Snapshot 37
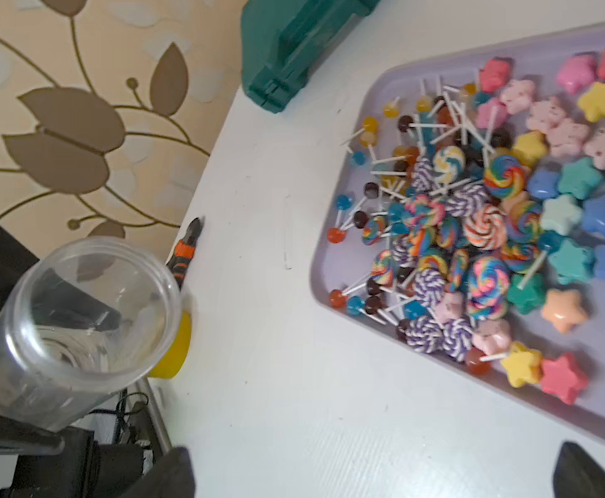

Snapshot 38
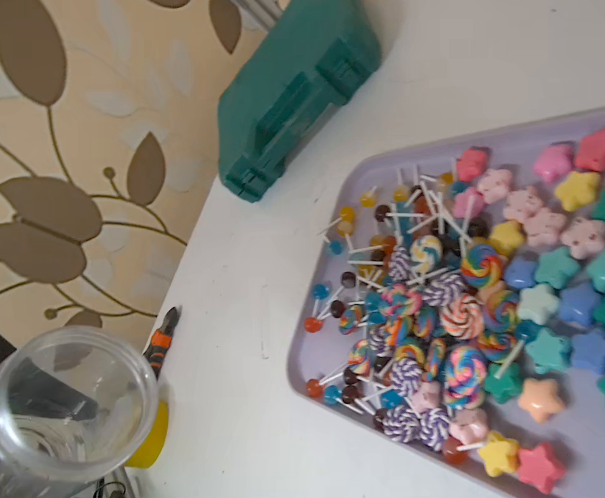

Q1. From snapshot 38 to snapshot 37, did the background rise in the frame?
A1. Yes

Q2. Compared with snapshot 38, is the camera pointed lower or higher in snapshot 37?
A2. Lower

